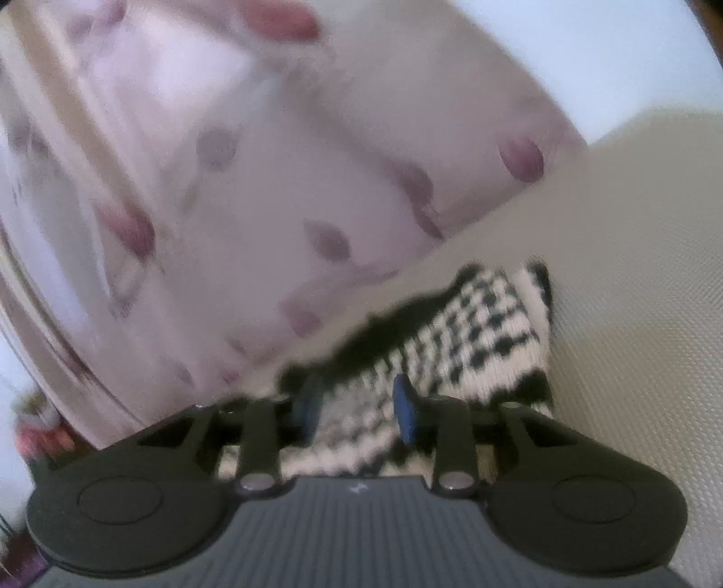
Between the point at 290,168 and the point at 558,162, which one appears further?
the point at 290,168

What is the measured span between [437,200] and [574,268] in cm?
23.4

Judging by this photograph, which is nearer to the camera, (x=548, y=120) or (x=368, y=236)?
(x=548, y=120)

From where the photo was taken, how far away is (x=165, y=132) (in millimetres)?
439

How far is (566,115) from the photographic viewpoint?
327 millimetres

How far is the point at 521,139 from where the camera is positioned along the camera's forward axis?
1.181 ft

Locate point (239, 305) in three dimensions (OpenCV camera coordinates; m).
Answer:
(-0.218, -0.009, 0.583)

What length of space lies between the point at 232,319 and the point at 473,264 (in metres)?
0.448

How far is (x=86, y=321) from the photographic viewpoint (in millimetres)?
702

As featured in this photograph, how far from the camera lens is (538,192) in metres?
0.359

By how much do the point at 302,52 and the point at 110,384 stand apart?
99.8 centimetres

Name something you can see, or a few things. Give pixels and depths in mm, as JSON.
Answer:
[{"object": "cushion", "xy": [632, 272], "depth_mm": 170}]

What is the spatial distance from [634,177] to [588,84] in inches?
7.21

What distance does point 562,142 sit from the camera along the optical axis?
1.140 feet

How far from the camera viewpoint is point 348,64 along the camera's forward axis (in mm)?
338

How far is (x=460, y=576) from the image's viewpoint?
0.118 ft

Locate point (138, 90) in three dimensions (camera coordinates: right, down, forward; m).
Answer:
(-0.381, -0.375, 0.399)
